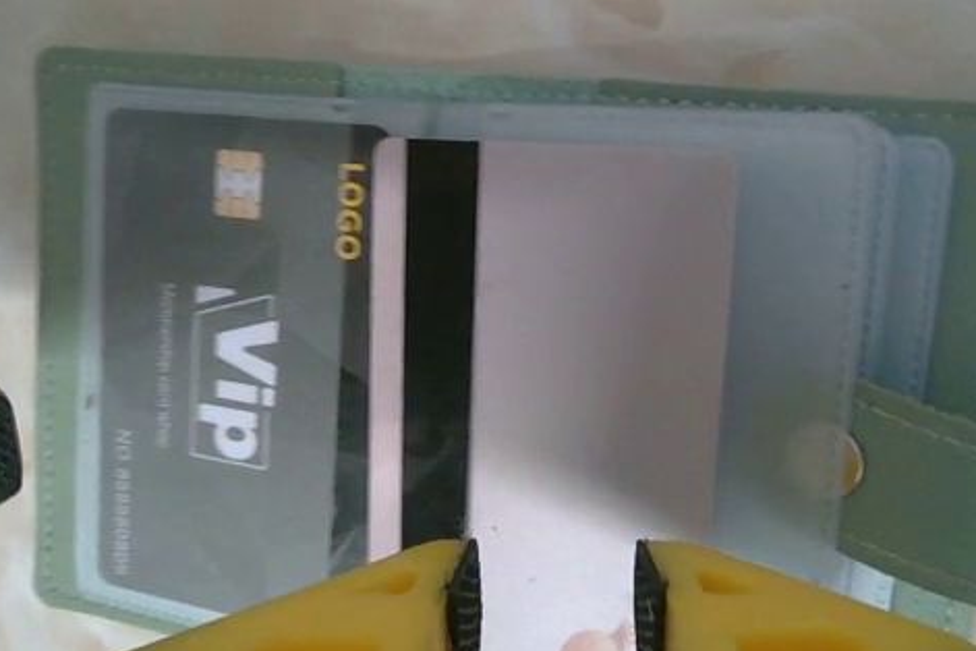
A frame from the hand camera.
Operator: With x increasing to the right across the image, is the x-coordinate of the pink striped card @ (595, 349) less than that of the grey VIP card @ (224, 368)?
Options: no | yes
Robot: no
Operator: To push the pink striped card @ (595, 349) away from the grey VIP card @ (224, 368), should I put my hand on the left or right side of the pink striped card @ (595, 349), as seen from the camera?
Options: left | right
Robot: left
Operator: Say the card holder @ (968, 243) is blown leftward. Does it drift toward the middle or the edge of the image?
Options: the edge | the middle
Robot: the middle
